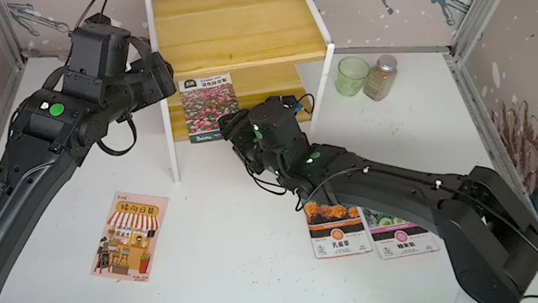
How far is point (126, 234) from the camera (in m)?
0.913
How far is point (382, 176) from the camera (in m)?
0.582
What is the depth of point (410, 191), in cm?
54.2
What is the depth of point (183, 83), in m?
0.952
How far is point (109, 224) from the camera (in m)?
0.931
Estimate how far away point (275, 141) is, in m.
0.698
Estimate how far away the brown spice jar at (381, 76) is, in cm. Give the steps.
Physical span ≈ 11.4 cm
Endpoints: (370, 98), (392, 55)
Span in the image = √((392 − 370)² + (98 − 55)²) = 48 px
Focal length ≈ 460 px
Distance from the camera = focal length × physical span ÷ span in the image = 460 × 11.4 ÷ 48 = 109.2 cm
